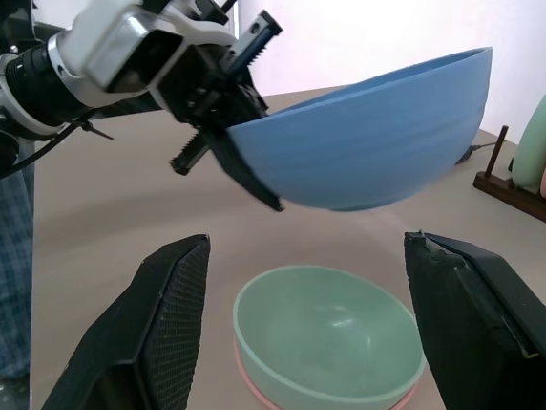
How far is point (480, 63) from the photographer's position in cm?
17.1

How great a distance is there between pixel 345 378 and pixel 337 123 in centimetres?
20.2

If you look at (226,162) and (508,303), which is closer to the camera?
(508,303)

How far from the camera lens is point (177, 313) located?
7.3 cm

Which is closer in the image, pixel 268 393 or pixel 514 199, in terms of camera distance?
pixel 268 393

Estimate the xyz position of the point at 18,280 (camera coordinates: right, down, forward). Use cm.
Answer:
(-57.8, 17.1, 84.9)

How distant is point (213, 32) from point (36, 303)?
30.3cm

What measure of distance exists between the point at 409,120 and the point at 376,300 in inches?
7.31

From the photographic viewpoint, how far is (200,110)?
21.0 centimetres

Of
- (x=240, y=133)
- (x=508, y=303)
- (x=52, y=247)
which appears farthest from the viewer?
(x=52, y=247)

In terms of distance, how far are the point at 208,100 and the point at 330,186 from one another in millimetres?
82

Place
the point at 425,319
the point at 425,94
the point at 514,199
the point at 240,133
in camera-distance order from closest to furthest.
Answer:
the point at 425,319 < the point at 425,94 < the point at 240,133 < the point at 514,199

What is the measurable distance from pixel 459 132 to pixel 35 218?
0.465m

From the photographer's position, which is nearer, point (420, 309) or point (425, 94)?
point (420, 309)

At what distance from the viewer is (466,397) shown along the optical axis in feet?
0.226

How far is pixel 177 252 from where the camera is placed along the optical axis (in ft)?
0.270

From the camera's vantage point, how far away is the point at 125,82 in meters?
0.195

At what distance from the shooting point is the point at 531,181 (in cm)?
49.3

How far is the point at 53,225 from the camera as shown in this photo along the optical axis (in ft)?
1.450

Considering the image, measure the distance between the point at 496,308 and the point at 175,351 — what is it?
58 mm

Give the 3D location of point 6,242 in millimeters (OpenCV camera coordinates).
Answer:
(-579, 81, 811)

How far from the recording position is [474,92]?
17.5 centimetres

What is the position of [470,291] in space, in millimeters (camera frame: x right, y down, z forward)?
(36, 16, 68)
